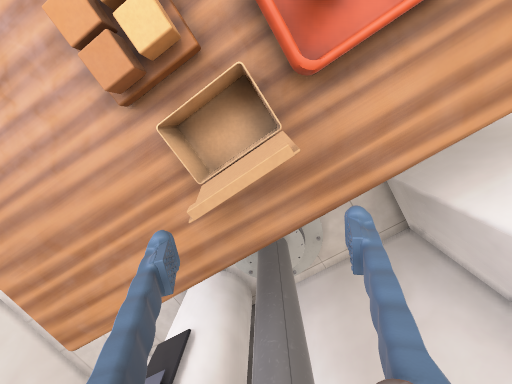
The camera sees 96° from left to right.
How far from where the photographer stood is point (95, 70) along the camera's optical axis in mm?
277

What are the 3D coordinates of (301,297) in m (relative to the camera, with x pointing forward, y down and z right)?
(1.247, 0.574, 0.247)

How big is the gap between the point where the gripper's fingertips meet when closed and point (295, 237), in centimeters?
98.9

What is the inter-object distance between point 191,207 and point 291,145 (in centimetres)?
11.2

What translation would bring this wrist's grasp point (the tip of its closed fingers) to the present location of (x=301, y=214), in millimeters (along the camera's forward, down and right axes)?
(209, 4, 74)

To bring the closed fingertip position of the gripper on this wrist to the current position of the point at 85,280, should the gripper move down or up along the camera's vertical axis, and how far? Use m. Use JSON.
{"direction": "down", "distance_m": 0.135}

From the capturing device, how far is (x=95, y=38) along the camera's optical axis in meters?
0.267

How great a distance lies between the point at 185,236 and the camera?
40.2cm

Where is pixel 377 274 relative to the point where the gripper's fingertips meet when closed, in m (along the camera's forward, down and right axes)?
(-0.073, 0.003, 0.051)

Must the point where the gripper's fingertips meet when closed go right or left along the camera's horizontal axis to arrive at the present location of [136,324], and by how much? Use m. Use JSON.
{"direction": "left", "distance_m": 0.052}

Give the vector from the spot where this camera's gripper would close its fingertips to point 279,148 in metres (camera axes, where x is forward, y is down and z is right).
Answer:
(0.027, -0.072, 0.018)

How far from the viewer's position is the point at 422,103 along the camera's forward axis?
0.327m

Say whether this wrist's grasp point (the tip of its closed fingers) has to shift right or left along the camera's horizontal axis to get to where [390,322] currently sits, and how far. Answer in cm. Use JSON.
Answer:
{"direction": "right", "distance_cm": 4.3}

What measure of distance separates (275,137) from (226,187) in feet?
0.326

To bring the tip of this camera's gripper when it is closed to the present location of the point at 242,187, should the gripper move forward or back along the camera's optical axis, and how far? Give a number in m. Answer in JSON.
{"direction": "forward", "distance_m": 0.036}

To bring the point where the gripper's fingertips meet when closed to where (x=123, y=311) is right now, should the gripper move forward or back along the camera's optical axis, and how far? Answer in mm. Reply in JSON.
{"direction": "back", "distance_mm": 72}

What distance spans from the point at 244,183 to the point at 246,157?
0.253 ft

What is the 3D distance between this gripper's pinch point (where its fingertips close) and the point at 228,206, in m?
0.215

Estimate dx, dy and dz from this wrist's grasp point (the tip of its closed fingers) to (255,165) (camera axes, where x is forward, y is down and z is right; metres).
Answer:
(0.030, -0.057, -0.003)

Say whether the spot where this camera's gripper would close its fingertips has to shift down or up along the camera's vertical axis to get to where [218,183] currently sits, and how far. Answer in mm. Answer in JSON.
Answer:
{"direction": "up", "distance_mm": 43}
